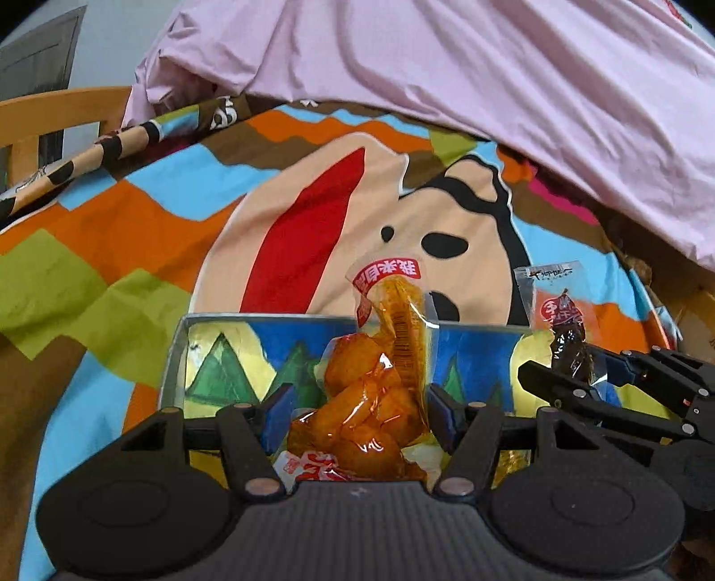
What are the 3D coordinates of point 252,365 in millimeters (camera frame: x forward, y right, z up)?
(196, -67, -34)

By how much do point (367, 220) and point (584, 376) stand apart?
0.200 m

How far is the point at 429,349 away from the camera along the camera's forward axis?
14.1cm

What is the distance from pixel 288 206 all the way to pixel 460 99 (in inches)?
13.19

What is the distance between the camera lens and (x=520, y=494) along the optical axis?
53 millimetres

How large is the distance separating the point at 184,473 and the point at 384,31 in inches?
23.88

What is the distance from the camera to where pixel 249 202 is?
227mm

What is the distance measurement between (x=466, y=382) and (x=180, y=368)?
20.0 cm

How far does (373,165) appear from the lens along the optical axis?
11.81 inches

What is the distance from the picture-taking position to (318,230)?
25.1 cm

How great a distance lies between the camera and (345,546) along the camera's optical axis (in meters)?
0.045

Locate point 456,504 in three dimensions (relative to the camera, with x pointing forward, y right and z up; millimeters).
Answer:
(54, 19, -37)

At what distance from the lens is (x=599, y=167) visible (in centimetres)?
36.5

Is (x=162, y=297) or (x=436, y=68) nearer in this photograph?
(x=162, y=297)

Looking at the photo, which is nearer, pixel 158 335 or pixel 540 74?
pixel 158 335

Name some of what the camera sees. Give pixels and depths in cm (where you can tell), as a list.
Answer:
- pink sheet (491, 80): 38.3 cm
- bright patchwork blanket (133, 233): 19.2 cm
- wooden bed rail (58, 107)
- shallow painted tin box (214, 357): 18.8 cm

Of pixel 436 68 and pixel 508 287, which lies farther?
pixel 436 68

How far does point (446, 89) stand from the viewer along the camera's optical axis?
39.3 cm
